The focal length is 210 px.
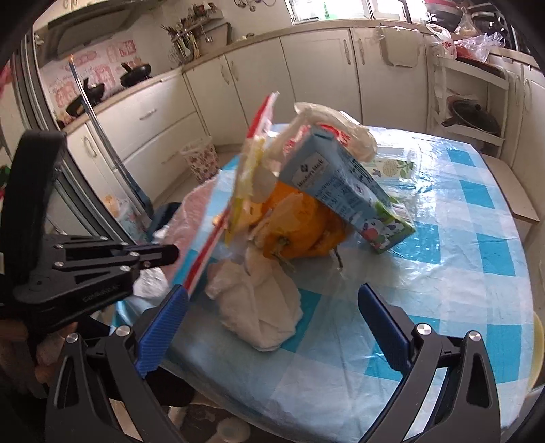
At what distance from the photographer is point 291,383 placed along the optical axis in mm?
122

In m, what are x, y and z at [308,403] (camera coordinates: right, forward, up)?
(0.025, 0.107, -0.122)

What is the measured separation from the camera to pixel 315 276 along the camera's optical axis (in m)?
0.186

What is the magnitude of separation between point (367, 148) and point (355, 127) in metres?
0.022

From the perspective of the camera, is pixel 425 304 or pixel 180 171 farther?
pixel 180 171

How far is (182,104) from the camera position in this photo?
1166mm

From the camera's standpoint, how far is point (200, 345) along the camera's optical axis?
15.6 cm

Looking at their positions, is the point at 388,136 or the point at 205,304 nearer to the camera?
the point at 205,304

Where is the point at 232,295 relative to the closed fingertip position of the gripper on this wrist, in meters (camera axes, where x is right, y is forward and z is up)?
(-0.034, 0.034, -0.018)

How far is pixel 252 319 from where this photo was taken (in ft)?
0.494

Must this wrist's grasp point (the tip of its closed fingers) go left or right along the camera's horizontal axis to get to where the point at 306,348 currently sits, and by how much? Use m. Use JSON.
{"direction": "right", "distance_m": 0.025}

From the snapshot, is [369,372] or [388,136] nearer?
[369,372]

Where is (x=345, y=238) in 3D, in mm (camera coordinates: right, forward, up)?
(67, 187, -9)

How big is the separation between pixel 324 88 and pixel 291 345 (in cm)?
113.9

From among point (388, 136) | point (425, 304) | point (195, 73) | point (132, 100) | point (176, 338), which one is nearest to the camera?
point (425, 304)

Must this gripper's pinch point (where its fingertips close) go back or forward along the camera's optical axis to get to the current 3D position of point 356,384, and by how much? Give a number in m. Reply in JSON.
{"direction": "back", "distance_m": 0.020}

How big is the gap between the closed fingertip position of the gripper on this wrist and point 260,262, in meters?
0.059

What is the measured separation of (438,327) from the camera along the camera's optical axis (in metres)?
0.115

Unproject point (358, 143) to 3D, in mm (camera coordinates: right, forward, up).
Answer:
(69, 149, 68)

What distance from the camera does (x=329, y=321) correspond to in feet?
0.500

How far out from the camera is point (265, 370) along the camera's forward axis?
133 millimetres

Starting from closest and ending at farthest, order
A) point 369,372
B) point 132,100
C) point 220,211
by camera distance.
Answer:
1. point 369,372
2. point 220,211
3. point 132,100

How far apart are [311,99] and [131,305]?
1175mm

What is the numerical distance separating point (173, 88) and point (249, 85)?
0.527m

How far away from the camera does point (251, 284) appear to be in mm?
166

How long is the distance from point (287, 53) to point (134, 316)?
3.975ft

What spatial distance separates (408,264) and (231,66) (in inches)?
52.45
